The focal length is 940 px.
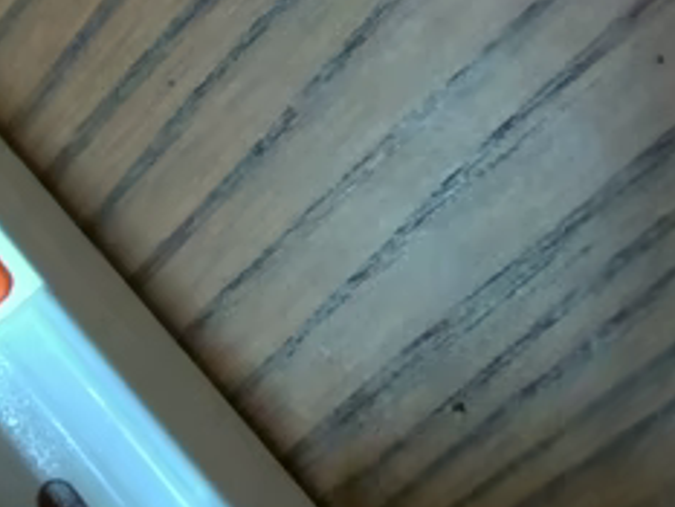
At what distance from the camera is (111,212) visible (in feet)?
0.403

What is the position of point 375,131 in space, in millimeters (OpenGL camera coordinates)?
(4, 14, -113)

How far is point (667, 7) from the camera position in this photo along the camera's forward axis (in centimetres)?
10.3

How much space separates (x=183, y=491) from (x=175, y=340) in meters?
0.024

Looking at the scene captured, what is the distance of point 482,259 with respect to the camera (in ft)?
0.360

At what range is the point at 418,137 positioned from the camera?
11.1 cm

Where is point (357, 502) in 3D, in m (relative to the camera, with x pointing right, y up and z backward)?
(0.002, -0.031, -0.116)

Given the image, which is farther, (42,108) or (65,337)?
(42,108)

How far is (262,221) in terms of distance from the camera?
11.8 centimetres

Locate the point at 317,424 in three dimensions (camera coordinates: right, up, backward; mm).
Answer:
(-3, -21, -117)

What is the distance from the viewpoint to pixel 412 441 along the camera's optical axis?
0.113 metres

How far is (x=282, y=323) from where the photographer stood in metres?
0.118

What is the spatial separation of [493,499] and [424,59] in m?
0.051

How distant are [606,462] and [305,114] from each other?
52 mm

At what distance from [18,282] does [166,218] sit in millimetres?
24

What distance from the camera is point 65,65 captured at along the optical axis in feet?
0.405

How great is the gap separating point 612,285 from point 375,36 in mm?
38

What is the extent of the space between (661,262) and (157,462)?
0.188 feet

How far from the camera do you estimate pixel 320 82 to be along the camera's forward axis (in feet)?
0.376
